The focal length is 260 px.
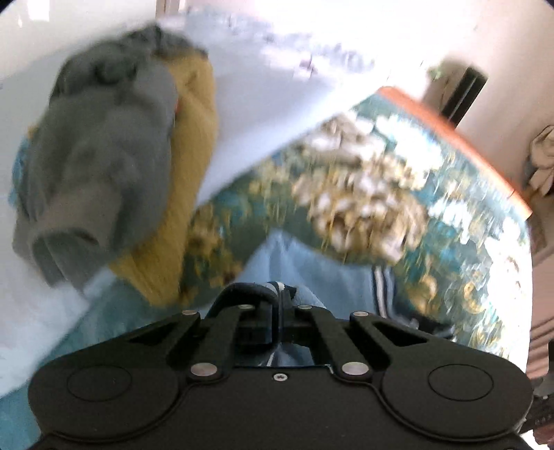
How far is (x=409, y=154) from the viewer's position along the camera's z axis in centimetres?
48.0

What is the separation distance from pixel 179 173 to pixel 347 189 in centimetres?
24.6

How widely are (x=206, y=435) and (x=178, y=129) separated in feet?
0.89

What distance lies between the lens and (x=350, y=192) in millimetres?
378

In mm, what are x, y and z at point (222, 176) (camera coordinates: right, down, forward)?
(-71, -67, 298)

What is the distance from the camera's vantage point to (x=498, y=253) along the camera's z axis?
0.39 metres

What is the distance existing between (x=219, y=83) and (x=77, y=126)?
0.987ft

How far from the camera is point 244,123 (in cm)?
34.4

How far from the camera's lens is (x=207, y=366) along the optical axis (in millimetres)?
60

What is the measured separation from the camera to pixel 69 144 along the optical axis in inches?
5.77

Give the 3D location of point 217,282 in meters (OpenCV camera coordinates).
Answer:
(-0.068, 0.052, 0.266)

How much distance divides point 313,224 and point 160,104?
0.749 feet

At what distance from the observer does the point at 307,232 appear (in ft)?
1.06

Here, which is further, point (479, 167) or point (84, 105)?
point (479, 167)

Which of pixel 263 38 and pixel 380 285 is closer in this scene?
pixel 380 285

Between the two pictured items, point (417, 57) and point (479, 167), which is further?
point (417, 57)

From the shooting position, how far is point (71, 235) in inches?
4.61
